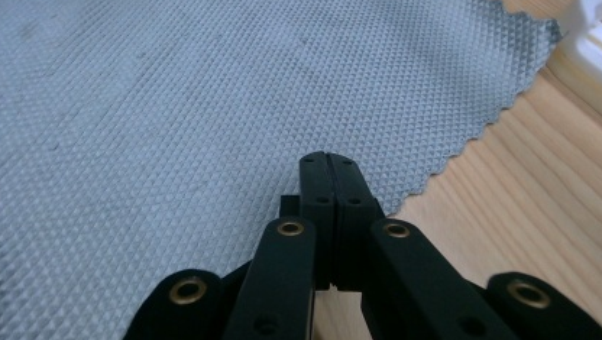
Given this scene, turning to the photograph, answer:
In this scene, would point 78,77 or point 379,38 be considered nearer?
point 78,77

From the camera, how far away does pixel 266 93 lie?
0.414 feet

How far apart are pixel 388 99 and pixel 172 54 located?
9.4cm

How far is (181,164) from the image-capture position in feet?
0.338

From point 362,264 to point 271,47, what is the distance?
107 mm

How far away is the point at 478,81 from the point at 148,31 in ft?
0.498

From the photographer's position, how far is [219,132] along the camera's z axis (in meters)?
0.112

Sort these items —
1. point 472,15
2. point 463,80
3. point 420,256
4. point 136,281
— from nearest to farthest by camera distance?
point 420,256
point 136,281
point 463,80
point 472,15

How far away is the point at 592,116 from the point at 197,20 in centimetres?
18.7

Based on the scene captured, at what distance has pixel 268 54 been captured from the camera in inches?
5.51

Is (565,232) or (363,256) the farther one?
(565,232)

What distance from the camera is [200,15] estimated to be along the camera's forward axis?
152 mm

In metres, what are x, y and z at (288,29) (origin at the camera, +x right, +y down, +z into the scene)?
(-0.006, -0.068, 0.152)

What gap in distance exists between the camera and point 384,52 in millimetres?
151

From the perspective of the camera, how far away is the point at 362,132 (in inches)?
4.68

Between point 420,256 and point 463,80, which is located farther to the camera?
point 463,80

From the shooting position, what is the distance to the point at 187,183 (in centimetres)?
10.0

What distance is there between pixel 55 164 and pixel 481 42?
0.187 metres

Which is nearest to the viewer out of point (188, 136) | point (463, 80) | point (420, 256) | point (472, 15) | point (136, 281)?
point (420, 256)

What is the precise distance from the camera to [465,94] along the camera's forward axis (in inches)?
5.25

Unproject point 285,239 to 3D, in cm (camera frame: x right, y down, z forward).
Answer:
(-0.3, 1.5, 6.7)

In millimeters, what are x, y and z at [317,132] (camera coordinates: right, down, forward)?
(6, -14, 117)

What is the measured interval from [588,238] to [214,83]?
15.2cm
